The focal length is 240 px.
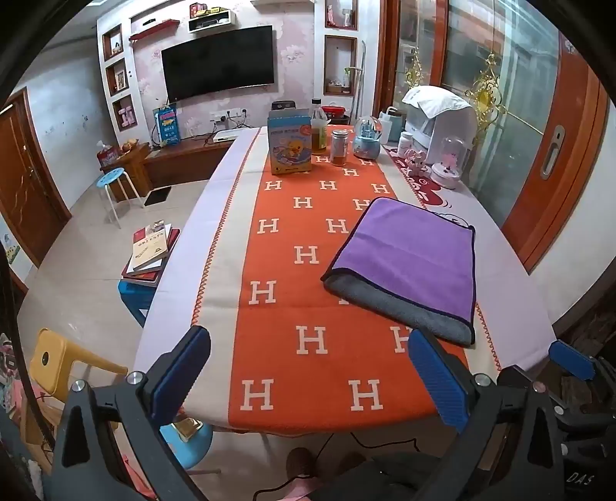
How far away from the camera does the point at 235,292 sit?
1.312 feet

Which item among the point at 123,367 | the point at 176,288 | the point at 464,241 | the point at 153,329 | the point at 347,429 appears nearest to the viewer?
the point at 347,429

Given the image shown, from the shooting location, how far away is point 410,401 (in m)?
0.272

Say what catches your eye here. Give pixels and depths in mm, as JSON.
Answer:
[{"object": "towel", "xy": [408, 262], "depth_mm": 438}, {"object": "bottle", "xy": [318, 129], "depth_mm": 699}, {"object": "orange runner", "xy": [308, 270], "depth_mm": 434}, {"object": "jar", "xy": [340, 147], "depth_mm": 665}, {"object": "table", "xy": [181, 270], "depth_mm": 432}, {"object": "box", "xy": [290, 145], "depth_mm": 608}]

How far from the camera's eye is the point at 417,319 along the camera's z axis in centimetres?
35.0

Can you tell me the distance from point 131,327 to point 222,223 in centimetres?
116.4

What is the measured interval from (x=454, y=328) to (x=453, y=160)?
575 mm

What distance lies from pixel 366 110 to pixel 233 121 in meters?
1.308

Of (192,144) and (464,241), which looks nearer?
(464,241)

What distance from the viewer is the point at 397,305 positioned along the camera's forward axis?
1.207 ft

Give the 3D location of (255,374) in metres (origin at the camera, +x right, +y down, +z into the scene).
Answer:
(-0.073, 0.161, 0.306)

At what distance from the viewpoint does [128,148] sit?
1756 mm

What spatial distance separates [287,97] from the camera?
6.210 ft

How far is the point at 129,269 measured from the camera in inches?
26.38

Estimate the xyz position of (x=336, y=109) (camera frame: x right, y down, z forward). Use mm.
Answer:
(253, -1294, 1712)

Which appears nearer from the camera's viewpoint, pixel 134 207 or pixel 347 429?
pixel 347 429

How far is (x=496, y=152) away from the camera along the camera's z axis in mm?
641

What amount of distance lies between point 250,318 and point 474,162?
1038mm
